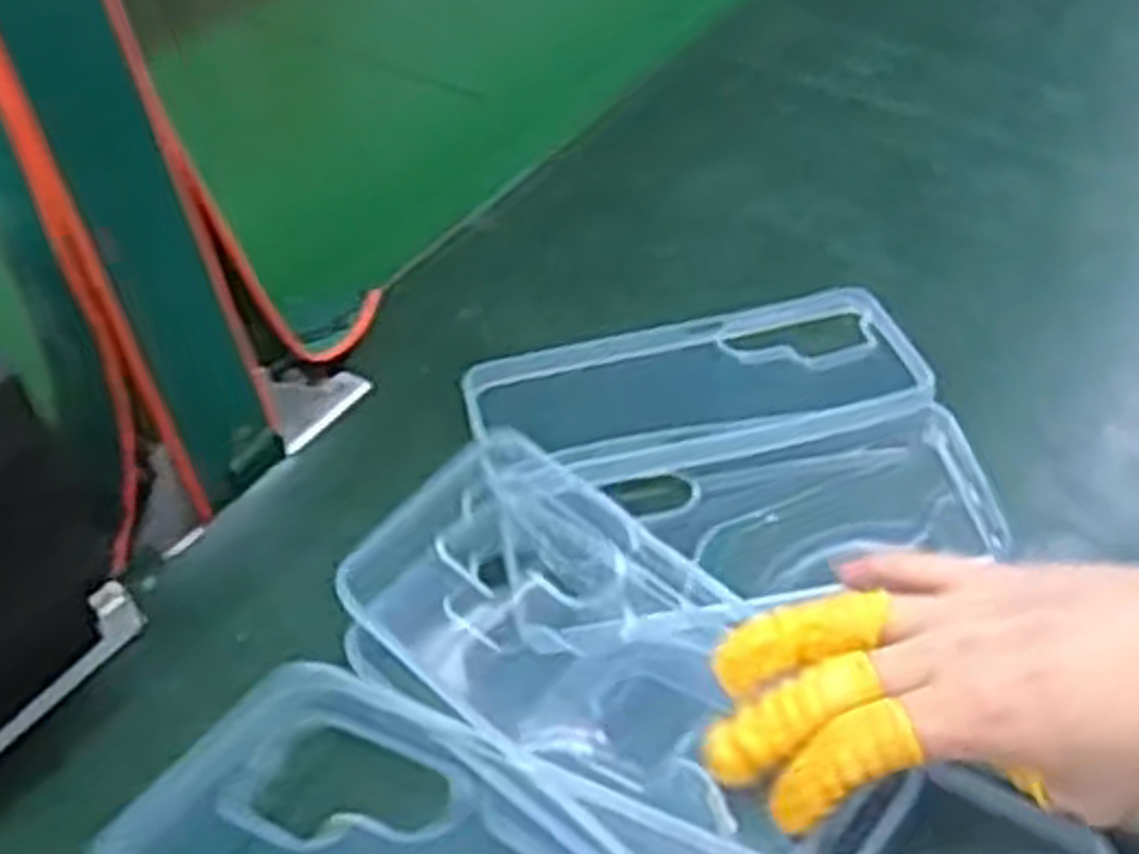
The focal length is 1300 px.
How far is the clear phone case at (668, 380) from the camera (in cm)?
51.7
